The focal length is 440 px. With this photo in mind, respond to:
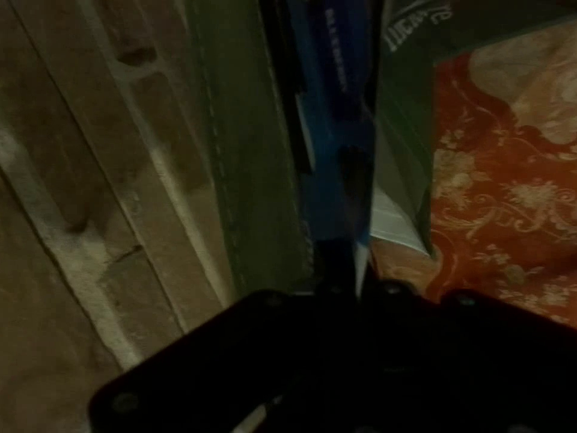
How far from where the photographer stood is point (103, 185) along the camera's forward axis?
1.400 feet

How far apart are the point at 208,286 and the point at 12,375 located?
0.217m

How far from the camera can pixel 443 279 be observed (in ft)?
2.686

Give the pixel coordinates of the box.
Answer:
(336, 139)

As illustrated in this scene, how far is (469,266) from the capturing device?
78.6cm

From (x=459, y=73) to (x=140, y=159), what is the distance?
1.569 feet

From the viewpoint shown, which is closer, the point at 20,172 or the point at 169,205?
the point at 20,172

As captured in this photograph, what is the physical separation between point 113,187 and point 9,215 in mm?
95

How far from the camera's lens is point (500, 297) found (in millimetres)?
784

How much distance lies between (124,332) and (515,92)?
607 millimetres

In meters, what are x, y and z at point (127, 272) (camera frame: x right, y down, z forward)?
(-0.171, 0.059, 0.458)

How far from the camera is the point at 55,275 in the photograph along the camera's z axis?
412 mm

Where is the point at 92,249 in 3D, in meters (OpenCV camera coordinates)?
(-0.197, 0.033, 0.431)

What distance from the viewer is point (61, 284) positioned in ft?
1.368

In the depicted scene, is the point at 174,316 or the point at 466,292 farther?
the point at 174,316

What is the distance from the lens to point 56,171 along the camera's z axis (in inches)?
15.62

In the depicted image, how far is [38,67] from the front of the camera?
0.374m

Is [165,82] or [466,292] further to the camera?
[165,82]
